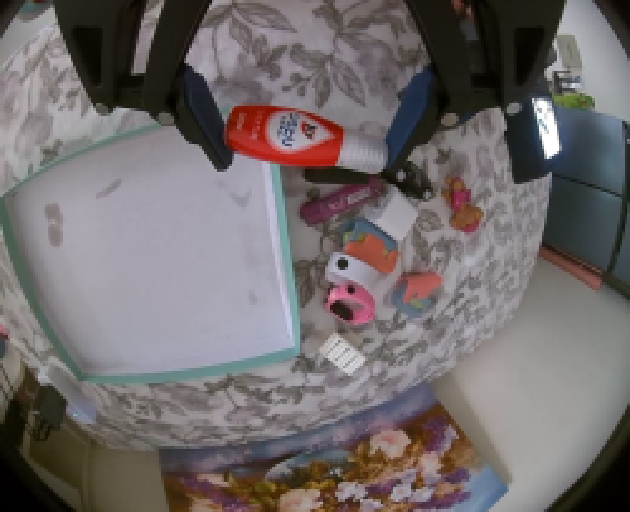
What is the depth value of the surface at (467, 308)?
Approximately 15.7 inches.

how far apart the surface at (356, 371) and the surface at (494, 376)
It's about 20.3 inches.

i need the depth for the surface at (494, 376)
Looks like 17.9 inches.

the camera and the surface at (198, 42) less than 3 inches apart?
no

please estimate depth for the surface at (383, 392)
15.2 inches from the camera.

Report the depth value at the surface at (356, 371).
Somewhere near 12.8 inches.

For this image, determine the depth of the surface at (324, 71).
7.2 inches or so.

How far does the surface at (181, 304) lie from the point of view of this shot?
Approximately 7.9 inches.

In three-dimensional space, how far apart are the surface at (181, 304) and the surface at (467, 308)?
They're about 19.3 inches apart.

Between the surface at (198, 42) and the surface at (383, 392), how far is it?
About 22.9 inches, straight-line.

